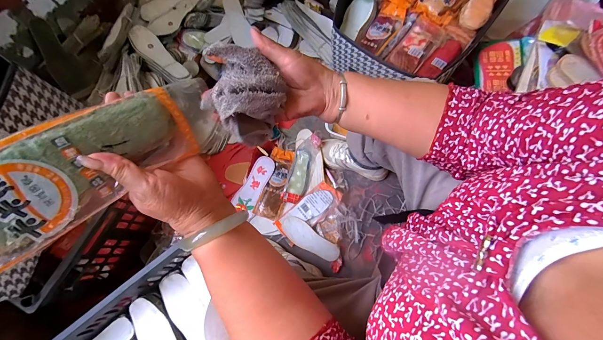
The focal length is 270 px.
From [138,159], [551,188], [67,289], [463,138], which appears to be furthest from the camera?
[67,289]

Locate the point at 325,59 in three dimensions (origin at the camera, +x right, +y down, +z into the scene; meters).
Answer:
(0.074, -0.343, 0.825)

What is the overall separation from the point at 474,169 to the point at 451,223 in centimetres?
9.1

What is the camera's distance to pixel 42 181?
214 mm

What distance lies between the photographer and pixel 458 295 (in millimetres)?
204

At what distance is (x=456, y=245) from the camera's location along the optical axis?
0.248 meters

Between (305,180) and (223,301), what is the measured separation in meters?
0.583

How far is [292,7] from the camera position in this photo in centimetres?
83.8

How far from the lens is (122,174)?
23.5 cm

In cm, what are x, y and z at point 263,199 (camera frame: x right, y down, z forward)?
(-11.6, 8.9, 80.9)

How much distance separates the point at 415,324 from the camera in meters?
0.223

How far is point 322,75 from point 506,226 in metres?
0.241

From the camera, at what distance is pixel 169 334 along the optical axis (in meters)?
0.560

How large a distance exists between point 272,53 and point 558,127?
0.281 metres

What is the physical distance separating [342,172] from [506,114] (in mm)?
595

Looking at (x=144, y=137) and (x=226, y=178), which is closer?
(x=144, y=137)

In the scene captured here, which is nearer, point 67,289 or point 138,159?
point 138,159

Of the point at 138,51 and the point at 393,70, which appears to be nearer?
the point at 393,70

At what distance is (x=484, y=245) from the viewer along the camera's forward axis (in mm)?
200

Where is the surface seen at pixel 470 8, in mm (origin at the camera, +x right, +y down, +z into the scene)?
(429, -409, 676)

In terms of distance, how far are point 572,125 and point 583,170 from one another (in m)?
0.039

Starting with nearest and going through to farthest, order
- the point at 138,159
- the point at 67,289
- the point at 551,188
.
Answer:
1. the point at 551,188
2. the point at 138,159
3. the point at 67,289

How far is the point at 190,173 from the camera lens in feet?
0.931
